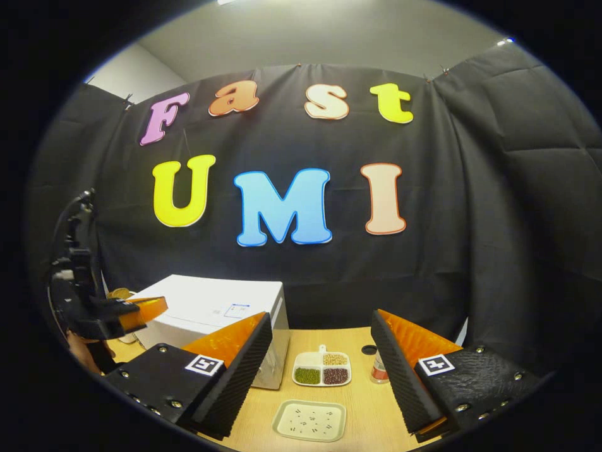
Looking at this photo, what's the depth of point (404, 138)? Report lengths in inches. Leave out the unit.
25.9
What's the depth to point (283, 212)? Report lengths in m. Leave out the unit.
0.672
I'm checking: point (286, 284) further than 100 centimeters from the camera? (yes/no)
No
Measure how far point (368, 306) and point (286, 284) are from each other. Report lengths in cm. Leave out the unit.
31.6
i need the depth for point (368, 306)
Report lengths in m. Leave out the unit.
0.662
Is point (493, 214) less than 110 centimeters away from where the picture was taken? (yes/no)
Yes
